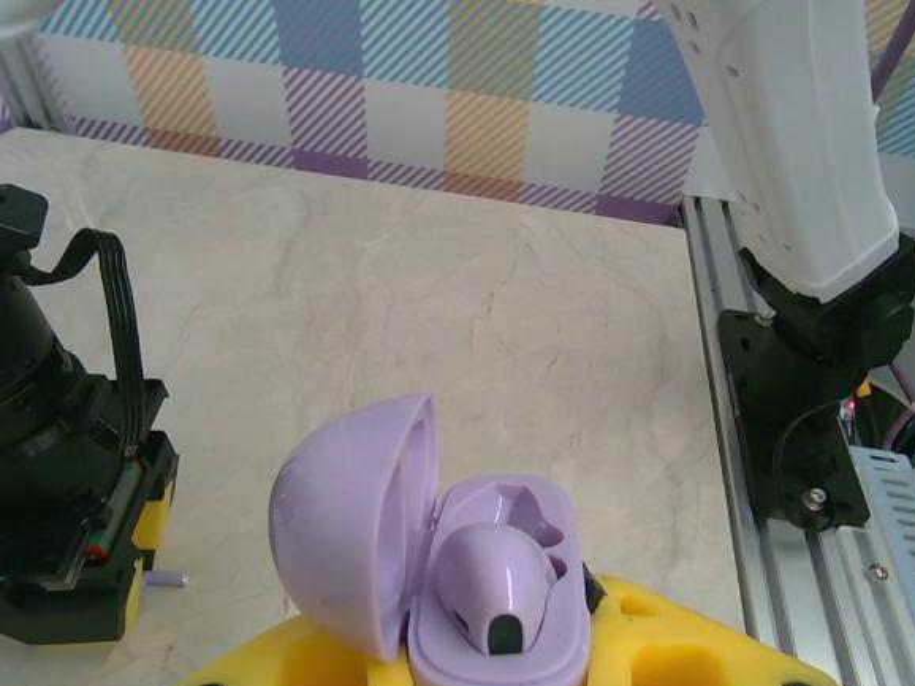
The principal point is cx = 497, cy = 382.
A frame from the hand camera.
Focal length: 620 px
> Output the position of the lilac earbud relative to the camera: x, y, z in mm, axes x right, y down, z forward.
(0, 20, 64)
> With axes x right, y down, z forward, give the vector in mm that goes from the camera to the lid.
(-15, 12, 64)
